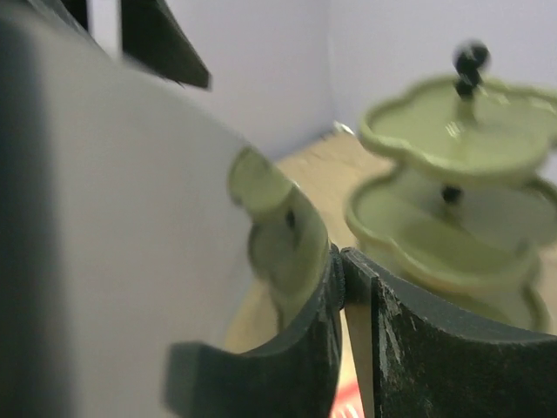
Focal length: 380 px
> Which is further off, the surface at <550, 298> or the olive three-tier stand at <464, 183>? Tell me briefly.
The surface at <550, 298>.
> What's the length of the vector from the surface at <278, 40> to the surface at <532, 228>? Tell me briefly.
Just about 583 millimetres.
> Verify: the surface at <508, 27> has smaller depth from the camera than the surface at <258, 19>. Write 1 for yes and 0 for no.
1
> Which of these two is further from the camera: the surface at <430, 89>, the surface at <278, 40>? Tell me briefly.
I'd go with the surface at <278, 40>.
> Depth to the surface at <423, 134>, please. Tell me briefly.
Maybe 386 millimetres.
> Checking: how far is the surface at <550, 298> from the olive three-tier stand at <464, 183>? Tell me briefly.
About 292 millimetres.
> Does the surface at <532, 228> fall at a range of less than 200 millimetres from the camera? Write 1 for yes and 0 for no.
0
> The surface at <423, 134> from the surface at <508, 27>, distance? Tell me briefly.
approx 295 millimetres
